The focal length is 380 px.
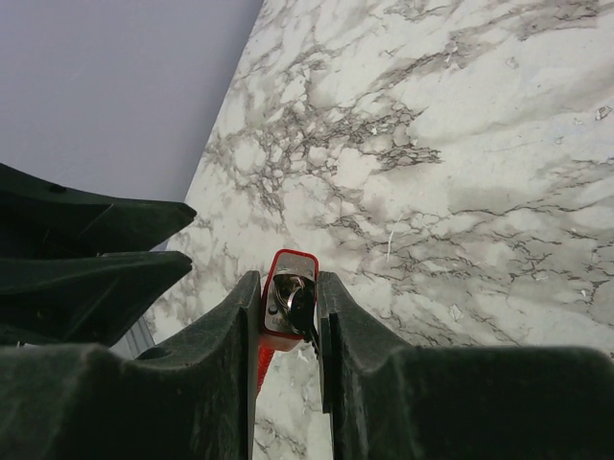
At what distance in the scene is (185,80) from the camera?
2.331ft

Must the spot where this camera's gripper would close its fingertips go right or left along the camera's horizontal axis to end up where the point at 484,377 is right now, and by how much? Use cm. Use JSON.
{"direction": "right", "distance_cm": 2.2}

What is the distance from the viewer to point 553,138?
23.0cm

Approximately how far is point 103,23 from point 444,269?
67.4cm

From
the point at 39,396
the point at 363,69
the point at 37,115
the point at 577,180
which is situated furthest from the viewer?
the point at 37,115

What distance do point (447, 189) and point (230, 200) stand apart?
362mm

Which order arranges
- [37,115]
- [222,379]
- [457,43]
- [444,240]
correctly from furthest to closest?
[37,115], [457,43], [444,240], [222,379]

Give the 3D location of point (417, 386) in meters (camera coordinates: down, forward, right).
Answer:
(0.015, 0.036, 0.010)

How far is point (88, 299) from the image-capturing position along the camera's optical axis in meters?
0.200

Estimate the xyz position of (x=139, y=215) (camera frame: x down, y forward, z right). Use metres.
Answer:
(-0.010, 0.225, -0.101)

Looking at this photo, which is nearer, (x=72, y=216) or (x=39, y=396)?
(x=39, y=396)

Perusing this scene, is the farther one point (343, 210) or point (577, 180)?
point (343, 210)

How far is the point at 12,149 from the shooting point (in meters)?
0.596

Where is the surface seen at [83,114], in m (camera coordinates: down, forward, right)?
(-0.200, 0.636, -0.383)

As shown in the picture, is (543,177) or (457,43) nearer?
(543,177)

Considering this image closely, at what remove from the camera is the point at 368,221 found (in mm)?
332

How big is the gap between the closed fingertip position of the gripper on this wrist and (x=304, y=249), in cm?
24.2

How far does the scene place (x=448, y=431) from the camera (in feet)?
0.099

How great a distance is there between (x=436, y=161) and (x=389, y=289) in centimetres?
10.7

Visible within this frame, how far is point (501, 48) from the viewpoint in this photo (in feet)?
0.914

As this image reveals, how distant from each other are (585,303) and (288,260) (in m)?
0.161

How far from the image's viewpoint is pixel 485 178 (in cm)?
25.8

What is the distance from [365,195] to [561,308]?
18.3 centimetres

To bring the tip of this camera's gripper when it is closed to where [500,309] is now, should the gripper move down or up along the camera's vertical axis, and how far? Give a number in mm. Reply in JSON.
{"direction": "down", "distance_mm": 28}

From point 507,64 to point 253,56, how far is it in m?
0.511

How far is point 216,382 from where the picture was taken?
65 mm

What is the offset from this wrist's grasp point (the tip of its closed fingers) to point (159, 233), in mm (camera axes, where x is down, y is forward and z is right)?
(-17, 88, -87)
